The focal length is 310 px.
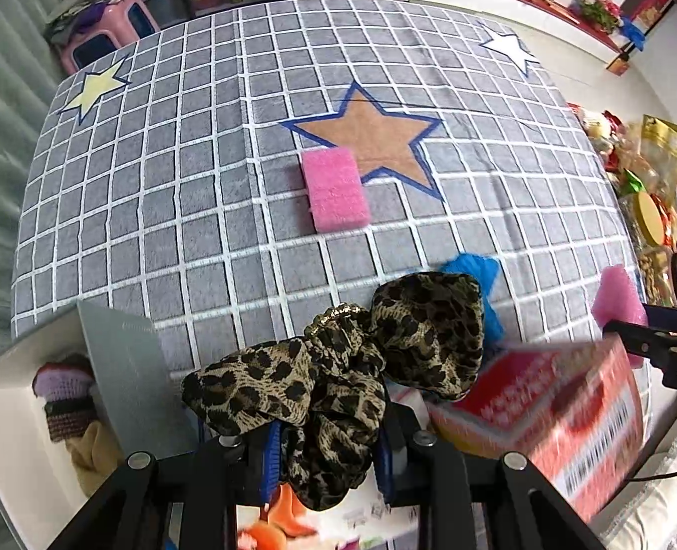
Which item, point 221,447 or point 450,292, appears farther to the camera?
point 450,292

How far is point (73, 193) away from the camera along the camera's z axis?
23.3cm

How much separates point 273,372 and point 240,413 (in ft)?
0.05

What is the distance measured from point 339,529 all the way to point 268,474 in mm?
124

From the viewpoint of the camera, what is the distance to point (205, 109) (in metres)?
0.27

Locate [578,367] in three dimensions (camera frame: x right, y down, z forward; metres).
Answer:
(0.107, 0.038, 0.101)

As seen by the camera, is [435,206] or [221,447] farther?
[435,206]

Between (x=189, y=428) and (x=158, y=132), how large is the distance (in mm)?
288

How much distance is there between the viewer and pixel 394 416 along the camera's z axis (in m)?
0.09

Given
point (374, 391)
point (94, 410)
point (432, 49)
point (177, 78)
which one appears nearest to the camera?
point (374, 391)

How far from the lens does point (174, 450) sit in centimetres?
15.7

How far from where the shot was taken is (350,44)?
0.31 metres

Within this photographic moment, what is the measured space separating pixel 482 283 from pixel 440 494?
199mm

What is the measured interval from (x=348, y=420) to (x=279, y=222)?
0.19 metres

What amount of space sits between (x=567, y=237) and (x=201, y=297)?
374 mm

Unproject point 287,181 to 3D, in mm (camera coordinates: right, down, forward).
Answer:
(-43, -81, 254)

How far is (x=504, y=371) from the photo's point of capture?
15.3cm

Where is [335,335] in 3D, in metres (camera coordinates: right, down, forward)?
(-0.001, 0.020, 0.102)

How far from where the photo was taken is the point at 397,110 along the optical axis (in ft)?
0.94

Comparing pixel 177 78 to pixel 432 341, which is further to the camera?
pixel 177 78

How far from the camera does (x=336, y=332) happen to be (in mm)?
103

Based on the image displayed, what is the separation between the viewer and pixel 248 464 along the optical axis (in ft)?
0.22

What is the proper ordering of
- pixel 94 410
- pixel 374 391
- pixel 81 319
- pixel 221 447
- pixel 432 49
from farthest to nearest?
pixel 432 49, pixel 94 410, pixel 81 319, pixel 374 391, pixel 221 447
